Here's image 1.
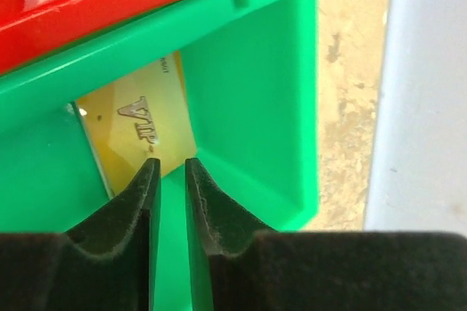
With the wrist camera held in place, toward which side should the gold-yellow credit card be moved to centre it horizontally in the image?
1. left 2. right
2.

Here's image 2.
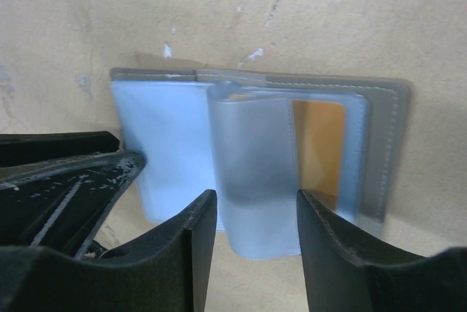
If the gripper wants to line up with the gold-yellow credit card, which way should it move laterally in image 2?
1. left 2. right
2.

